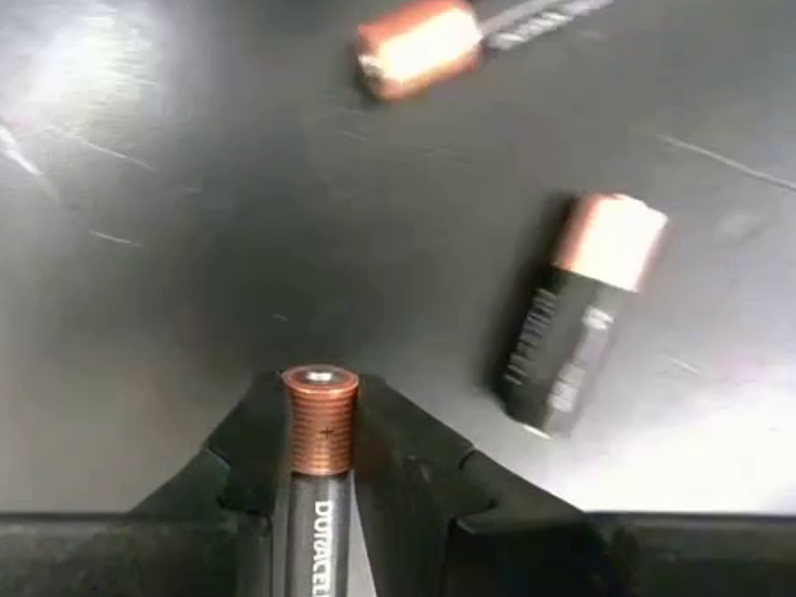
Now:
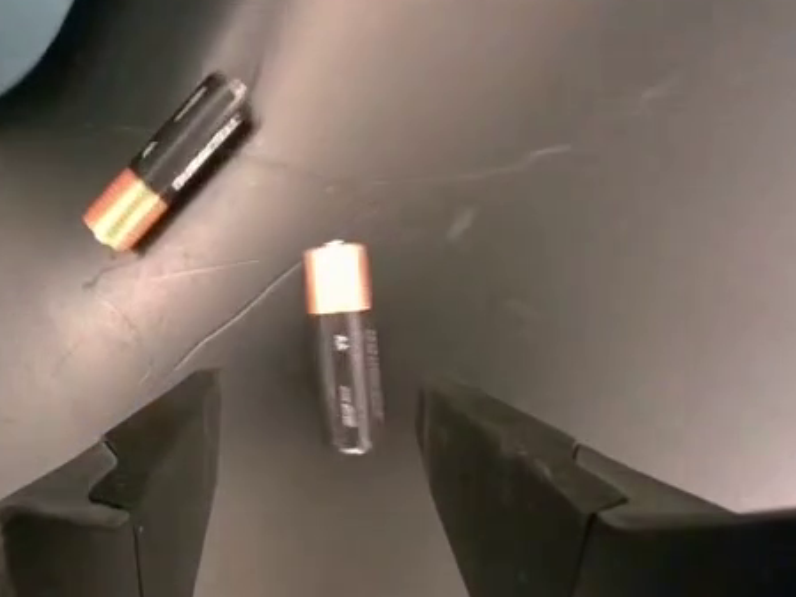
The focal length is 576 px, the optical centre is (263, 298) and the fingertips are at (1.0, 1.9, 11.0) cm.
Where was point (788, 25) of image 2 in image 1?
out of view
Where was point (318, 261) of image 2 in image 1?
[602, 212]
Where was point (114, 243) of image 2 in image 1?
[395, 79]
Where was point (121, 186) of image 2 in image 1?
[433, 10]
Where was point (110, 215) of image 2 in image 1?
[406, 38]
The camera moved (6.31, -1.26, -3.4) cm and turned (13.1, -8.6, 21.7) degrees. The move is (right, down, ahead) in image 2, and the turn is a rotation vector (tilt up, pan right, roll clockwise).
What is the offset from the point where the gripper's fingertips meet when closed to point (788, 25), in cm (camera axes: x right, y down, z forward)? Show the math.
Same point in image 1: out of view, so can't triangulate
Depth by eye ≈ 15.4 cm
Right of the camera ≈ 14.2 cm
Down from the camera ≈ -7.4 cm
From the fingertips = (right, down, depth) - fingertips = (14.2, -7.4, 15.4) - (1.0, 1.9, 11.0) = (13.2, -9.3, 4.4) cm
Would closing now pinch that exact spot? no
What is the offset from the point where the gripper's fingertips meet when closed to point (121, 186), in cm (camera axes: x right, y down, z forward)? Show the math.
Same point in image 1: (433, 10)
Lens distortion: small
Without the rotation = (433, 10) rotated by (-13.1, 8.6, -21.7) degrees = (418, 95)
Parallax in x = 418 - 121 = 297 px
Pixels from centre = 418 - 263 = 155 px
Depth = (focal length × move right - pixels from centre × move ahead) / parallax = (576 × 6.31 - 155 × (-3.4)) / 297 = (3634.56 - (-527)) / 297 = 4161.56 / 297 = 14.0 cm
Right of the camera = (x - centre x) × depth / focal length = (121 - 263) × 14.0 / 576 = -3.5 cm
Down from the camera = (y - centre y) × depth / focal length = (186 - 298) × 14.0 / 576 = -2.7 cm
From the fingertips = (right, down, depth) - fingertips = (-3.5, -2.7, 14.0) - (1.0, 1.9, 11.0) = (-4.5, -4.6, 3.0) cm
Would closing now pinch that exact spot? no
